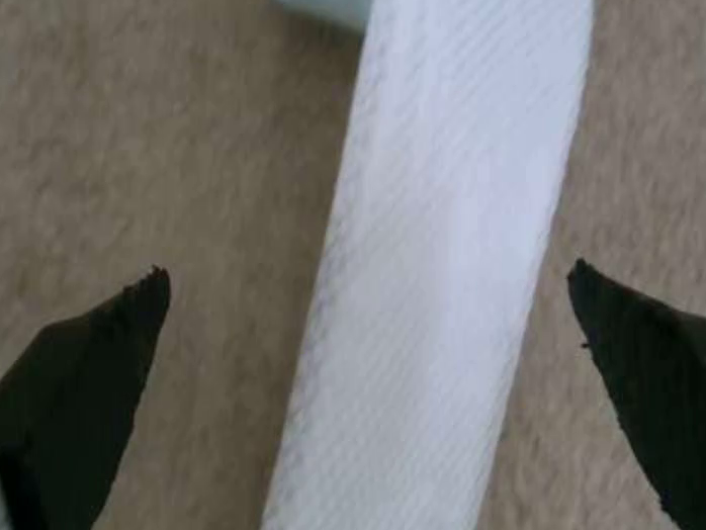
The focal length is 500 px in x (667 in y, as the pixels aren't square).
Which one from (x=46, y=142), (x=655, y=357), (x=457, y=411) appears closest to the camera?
(x=655, y=357)

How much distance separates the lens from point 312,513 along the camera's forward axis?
0.468 ft

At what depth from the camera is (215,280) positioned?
14.2 centimetres

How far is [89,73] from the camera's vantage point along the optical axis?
0.133 m

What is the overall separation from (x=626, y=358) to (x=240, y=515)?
0.343 feet

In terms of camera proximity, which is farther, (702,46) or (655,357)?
(702,46)

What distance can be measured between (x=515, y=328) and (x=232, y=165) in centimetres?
10.5

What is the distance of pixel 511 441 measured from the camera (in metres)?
0.174

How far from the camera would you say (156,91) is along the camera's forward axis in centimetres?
13.9

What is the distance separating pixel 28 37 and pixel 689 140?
24.5 centimetres

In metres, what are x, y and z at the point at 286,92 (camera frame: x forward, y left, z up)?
(0.153, 0.020, 0.040)

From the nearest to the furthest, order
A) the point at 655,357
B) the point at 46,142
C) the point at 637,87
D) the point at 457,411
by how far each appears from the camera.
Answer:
1. the point at 655,357
2. the point at 46,142
3. the point at 457,411
4. the point at 637,87

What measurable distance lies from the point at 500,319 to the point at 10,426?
0.467ft

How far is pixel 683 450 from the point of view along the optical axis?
0.089 metres

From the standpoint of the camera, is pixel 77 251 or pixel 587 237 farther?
pixel 587 237

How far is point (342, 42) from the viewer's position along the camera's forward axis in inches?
6.36

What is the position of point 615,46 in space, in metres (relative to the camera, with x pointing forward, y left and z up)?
(0.202, -0.105, 0.065)

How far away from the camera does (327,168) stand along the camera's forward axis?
156mm

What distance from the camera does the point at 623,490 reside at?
19.2 centimetres

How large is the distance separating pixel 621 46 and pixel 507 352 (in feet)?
0.357

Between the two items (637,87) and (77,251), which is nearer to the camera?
(77,251)

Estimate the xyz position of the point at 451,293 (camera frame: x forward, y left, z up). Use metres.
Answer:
(0.160, -0.032, -0.007)

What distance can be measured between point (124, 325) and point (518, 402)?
0.134m
